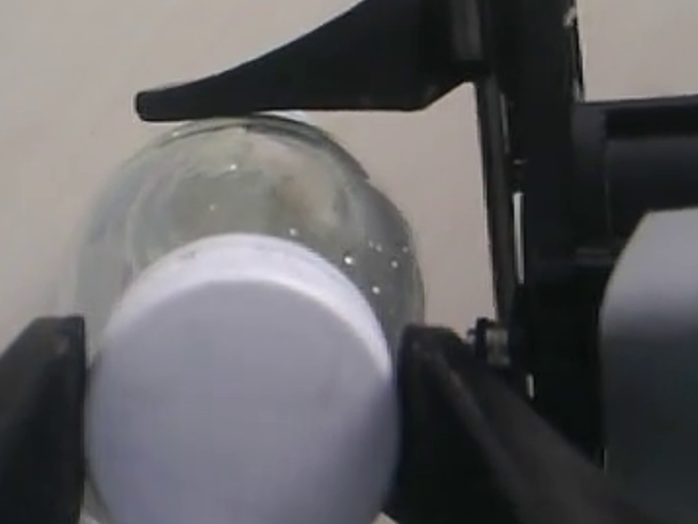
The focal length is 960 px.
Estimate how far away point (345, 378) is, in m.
0.104
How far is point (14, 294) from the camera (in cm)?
33.5
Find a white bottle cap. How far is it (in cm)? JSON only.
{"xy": [241, 392], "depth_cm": 10.2}
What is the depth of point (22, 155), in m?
0.344
